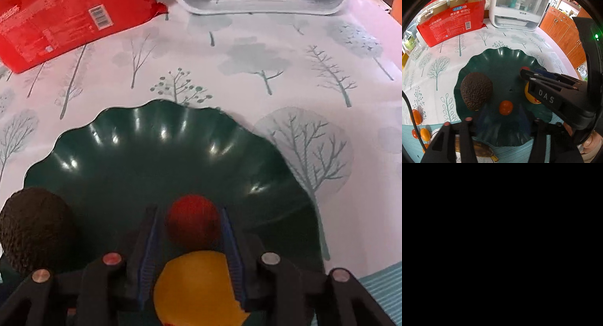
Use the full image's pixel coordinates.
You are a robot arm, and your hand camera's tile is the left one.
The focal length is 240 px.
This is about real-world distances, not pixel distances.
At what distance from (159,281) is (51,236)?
0.247ft

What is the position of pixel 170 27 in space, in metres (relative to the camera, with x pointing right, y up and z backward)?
(-0.040, 0.182, -0.286)

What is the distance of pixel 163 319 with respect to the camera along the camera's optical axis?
98mm

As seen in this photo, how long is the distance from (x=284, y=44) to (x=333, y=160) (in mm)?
150

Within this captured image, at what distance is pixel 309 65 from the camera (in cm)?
21.9

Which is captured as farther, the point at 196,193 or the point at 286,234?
the point at 196,193

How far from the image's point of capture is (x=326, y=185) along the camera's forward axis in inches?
6.44

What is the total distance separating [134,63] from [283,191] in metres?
0.220

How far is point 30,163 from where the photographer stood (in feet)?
0.703

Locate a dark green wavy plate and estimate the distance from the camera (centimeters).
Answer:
(119, 155), 18.6 centimeters

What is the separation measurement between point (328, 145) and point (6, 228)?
24.9 cm

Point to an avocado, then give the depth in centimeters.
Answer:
(37, 236), 12.1 centimeters

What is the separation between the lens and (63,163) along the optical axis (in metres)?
0.182

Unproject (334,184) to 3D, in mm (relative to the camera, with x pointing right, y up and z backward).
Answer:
(102, -17, -163)

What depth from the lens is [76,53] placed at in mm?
298

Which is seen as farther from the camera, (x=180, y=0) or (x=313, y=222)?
(x=180, y=0)

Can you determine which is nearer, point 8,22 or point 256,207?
point 256,207

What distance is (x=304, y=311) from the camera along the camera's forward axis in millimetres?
55

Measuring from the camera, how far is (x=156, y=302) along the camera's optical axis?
107 mm
